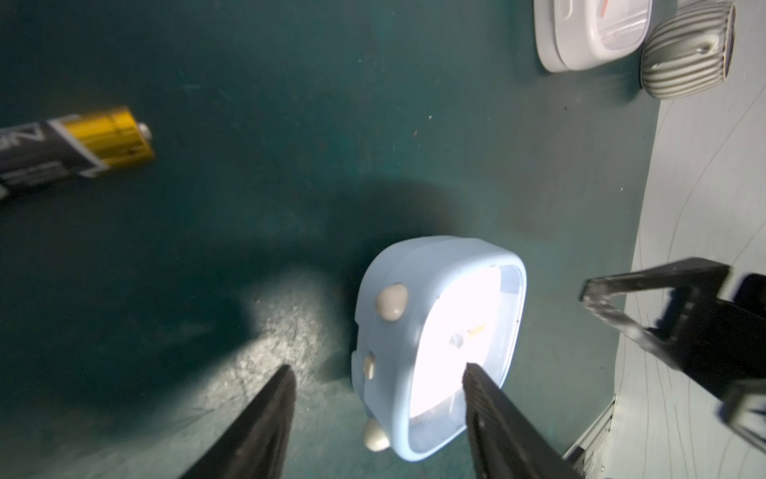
the battery left/right of gripper: left
the battery z-depth: 64 millimetres
the light blue alarm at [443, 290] horizontal side vs hand: right
wrist image vertical delta from the gripper's centerline to the battery: up by 76 millimetres
